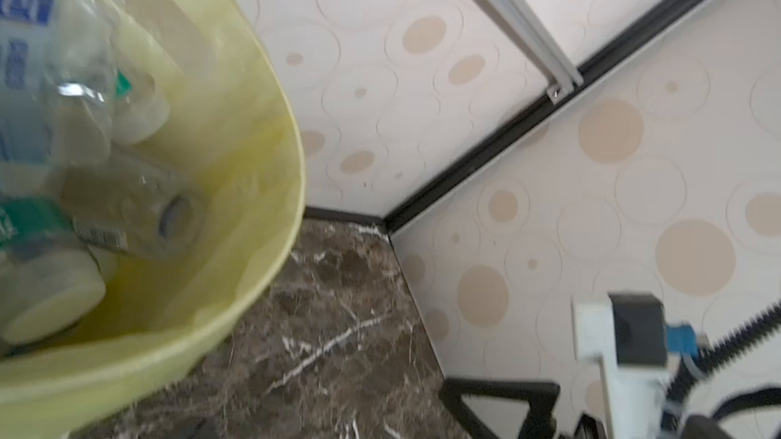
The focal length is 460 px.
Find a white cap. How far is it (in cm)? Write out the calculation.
Position in the image: (39, 294)
Opposite edges: (29, 261), (57, 332)
Size in the image = √((57 − 29)² + (332 − 261)²) = 76 px
Physical size ≈ 3.3 cm
Distance = focal length × physical size / size in the image = 460 × 3.3 / 76 = 20.0 cm
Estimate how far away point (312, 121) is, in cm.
61.2
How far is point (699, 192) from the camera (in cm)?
69.1
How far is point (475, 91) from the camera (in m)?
0.717
